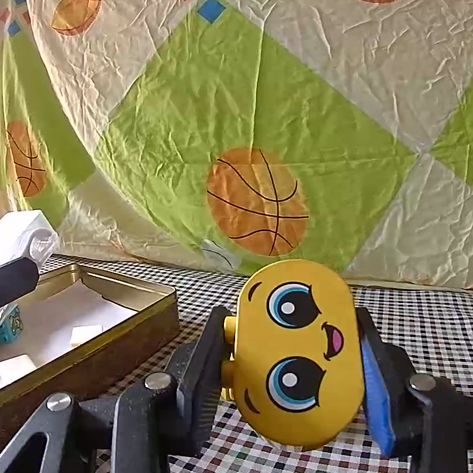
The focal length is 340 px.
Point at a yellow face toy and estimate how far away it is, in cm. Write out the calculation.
Pixel: (297, 350)
Edge pixels: (233, 354), (361, 354)
Size in pixels = 361 - 233 = 128 px
Real size ≈ 3.7 cm
Distance = focal length * real size / size in pixels = 340 * 3.7 / 128 = 9.8 cm
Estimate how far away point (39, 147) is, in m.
0.535
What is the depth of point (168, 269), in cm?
56.3
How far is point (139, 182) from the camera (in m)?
0.521
